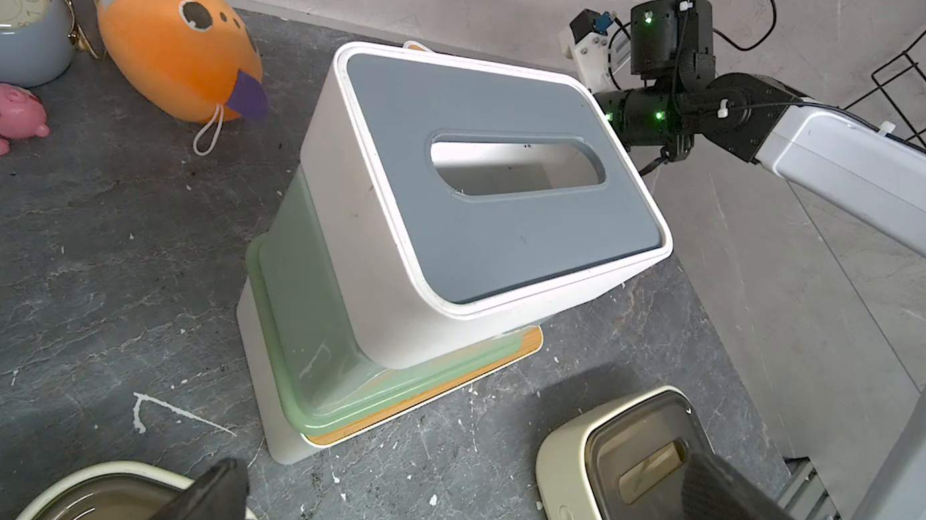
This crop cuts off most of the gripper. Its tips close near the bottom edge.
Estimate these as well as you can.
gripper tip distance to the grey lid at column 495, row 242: 10 centimetres.
